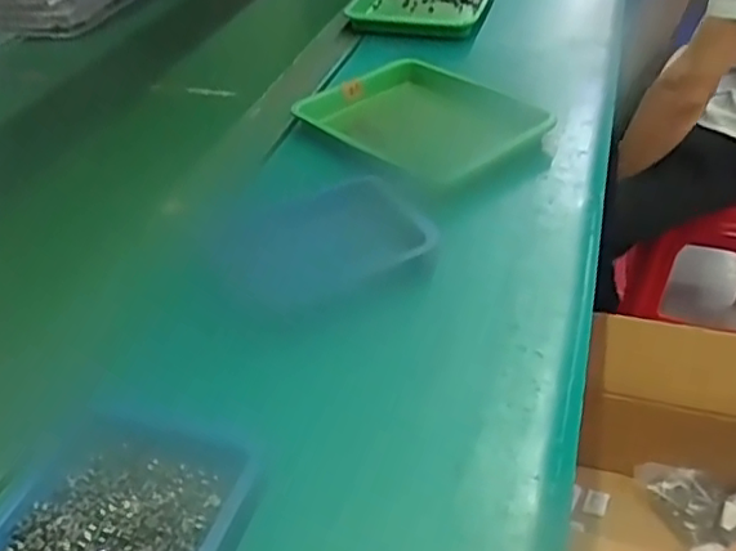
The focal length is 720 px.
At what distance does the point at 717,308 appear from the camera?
165.7 centimetres

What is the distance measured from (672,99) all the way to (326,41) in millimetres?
499

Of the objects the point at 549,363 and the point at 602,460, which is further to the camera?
the point at 602,460

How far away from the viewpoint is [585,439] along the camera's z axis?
1202 mm

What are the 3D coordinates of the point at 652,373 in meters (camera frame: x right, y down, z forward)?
(0.438, 0.151, 1.096)

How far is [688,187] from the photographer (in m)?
1.120

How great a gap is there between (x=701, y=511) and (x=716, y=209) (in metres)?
0.483

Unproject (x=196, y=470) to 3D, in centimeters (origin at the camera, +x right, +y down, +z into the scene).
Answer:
(-9.4, 10.8, 40.0)

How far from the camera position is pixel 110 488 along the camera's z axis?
39.1 cm

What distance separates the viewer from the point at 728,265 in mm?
1608

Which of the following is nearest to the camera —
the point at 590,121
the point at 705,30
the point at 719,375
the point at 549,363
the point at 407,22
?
the point at 549,363

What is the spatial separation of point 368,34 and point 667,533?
0.878 m

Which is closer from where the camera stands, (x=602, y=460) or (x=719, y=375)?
(x=719, y=375)

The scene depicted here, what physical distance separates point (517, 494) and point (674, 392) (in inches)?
32.13

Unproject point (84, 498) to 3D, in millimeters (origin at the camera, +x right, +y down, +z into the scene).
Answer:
(-150, 118, 385)

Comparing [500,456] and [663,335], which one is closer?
[500,456]

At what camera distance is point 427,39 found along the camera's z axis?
0.849 metres

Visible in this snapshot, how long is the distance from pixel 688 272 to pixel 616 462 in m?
0.597

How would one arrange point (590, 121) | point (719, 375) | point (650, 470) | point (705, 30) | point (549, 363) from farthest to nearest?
point (650, 470) > point (719, 375) > point (705, 30) > point (590, 121) > point (549, 363)

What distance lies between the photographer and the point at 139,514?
375mm

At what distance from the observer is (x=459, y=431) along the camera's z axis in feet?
1.371

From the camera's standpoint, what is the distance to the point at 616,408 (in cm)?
113.5

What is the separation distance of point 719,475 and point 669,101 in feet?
1.971
